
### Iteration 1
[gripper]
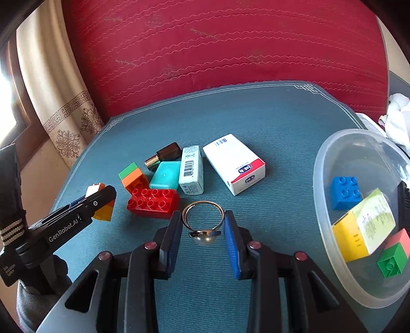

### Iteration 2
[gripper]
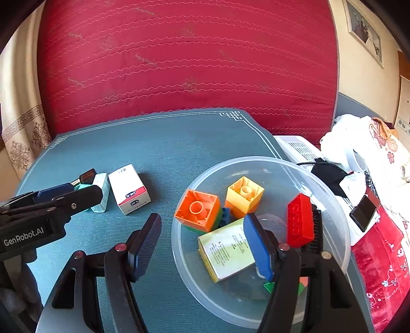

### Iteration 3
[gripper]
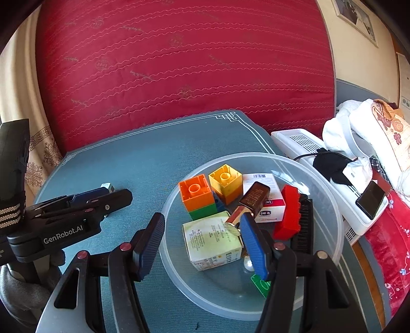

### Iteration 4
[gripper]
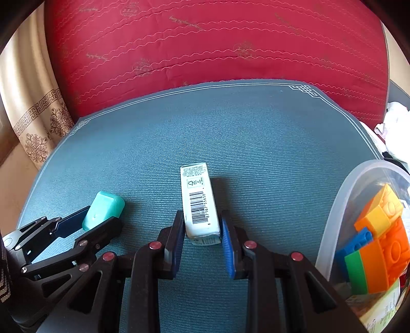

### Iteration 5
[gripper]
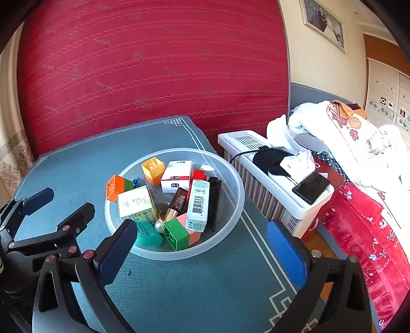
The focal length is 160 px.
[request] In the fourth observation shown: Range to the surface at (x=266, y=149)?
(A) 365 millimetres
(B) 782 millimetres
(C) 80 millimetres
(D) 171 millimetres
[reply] D
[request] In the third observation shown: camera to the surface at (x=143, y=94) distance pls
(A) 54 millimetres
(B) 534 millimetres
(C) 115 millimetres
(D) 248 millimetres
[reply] B
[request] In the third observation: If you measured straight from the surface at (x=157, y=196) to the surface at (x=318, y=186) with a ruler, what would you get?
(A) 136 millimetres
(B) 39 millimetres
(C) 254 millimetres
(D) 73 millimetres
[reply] C
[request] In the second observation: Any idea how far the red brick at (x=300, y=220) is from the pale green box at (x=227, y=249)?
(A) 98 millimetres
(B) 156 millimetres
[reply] A
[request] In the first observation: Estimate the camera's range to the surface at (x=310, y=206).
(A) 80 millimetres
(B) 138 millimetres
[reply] B
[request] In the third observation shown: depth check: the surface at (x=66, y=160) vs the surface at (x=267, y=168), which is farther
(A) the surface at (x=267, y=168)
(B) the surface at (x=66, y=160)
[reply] B
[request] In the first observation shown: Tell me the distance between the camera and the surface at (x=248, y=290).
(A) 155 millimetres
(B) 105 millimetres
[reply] B
